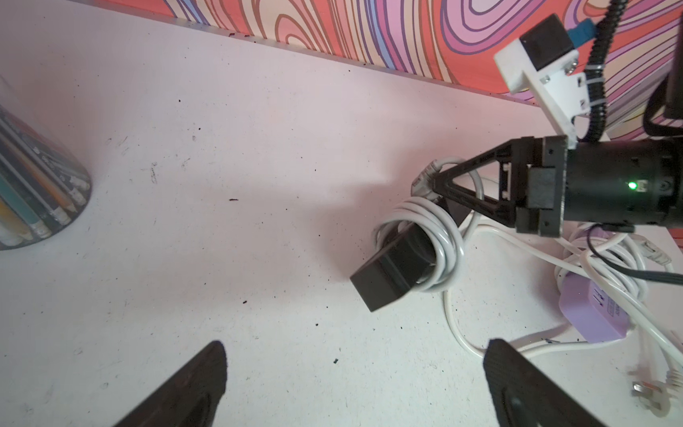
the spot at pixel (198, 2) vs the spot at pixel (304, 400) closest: spot at pixel (304, 400)
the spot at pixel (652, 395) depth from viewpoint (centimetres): 29
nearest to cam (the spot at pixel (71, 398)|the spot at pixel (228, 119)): spot at pixel (71, 398)
